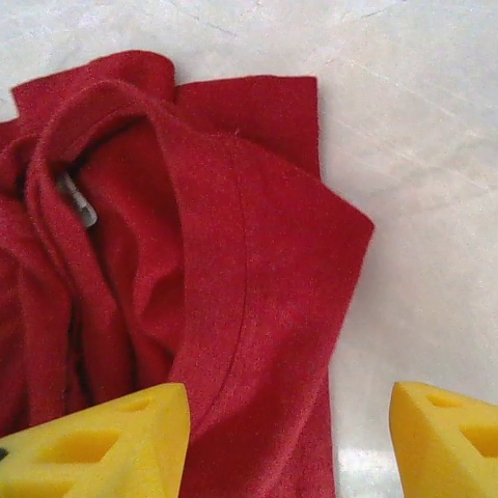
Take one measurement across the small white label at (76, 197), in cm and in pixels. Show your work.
True span ≈ 2.1 cm
Opposite edges: (62, 176), (93, 224)
Apparent span = √((93 - 62)² + (224 - 176)²) = 57 px
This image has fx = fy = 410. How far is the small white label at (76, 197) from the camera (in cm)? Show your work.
Distance from the camera = focal length · true span / apparent span = 410 · 2.1 / 57 = 15.1 cm
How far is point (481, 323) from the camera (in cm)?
14.9
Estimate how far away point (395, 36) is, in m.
0.151
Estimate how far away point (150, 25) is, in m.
0.179
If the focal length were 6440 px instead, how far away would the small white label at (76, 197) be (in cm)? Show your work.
Distance from the camera = focal length · true span / apparent span = 6440 · 2.1 / 57 = 237.3 cm
